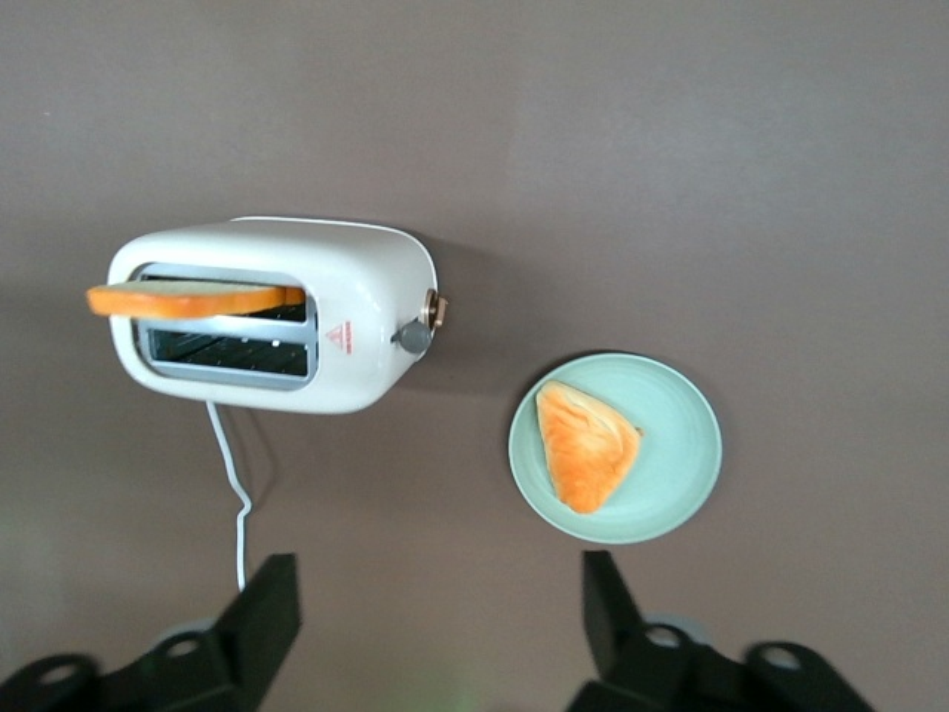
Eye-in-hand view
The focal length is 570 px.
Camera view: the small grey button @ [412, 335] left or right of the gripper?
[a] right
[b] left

b

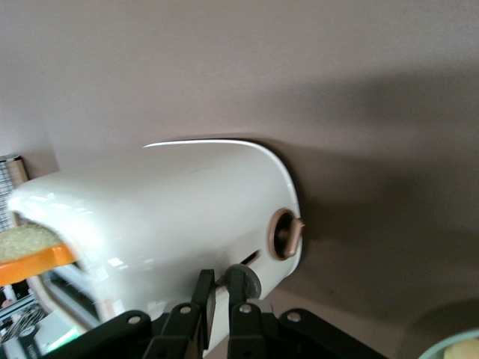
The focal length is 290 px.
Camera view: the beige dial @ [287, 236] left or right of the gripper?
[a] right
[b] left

a

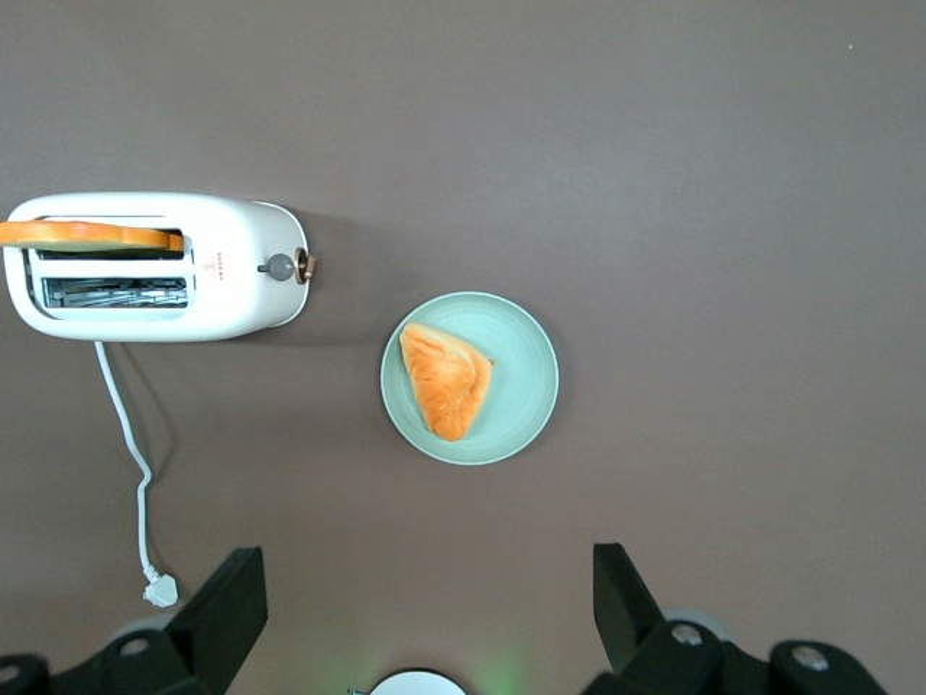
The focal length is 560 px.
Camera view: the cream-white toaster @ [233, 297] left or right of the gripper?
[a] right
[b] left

b

